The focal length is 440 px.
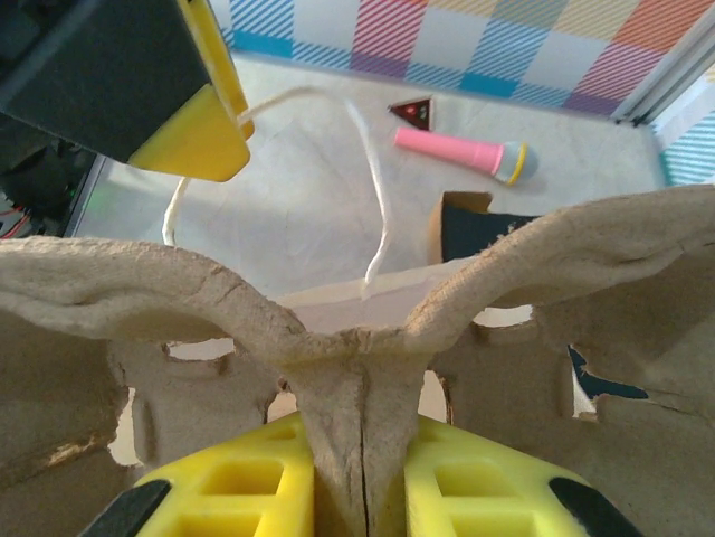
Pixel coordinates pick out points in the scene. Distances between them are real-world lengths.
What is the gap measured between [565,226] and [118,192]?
1.661 feet

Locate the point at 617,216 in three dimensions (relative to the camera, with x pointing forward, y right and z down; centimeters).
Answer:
(7.2, 4.4, -0.9)

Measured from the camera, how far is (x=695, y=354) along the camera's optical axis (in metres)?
0.118

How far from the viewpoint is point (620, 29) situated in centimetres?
58.7

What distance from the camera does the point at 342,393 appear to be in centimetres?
6.8

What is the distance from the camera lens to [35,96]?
4.55 inches

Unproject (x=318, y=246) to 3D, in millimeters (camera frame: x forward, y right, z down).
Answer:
(486, -37, -26)

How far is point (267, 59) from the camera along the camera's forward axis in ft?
2.061

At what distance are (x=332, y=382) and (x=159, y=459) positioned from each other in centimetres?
6.6

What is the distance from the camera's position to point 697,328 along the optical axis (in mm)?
114

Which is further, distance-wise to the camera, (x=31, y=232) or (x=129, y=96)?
(x=31, y=232)

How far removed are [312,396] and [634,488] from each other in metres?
0.108

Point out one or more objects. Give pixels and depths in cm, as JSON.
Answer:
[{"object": "brown pulp cup carrier", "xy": [358, 369], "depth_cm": 6.9}, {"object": "pink microphone toy", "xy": [464, 151], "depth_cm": 53.6}]

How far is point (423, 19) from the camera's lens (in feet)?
1.948

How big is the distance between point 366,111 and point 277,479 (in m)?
0.567

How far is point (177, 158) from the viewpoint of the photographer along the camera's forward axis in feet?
0.448

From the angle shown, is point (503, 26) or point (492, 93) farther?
point (492, 93)
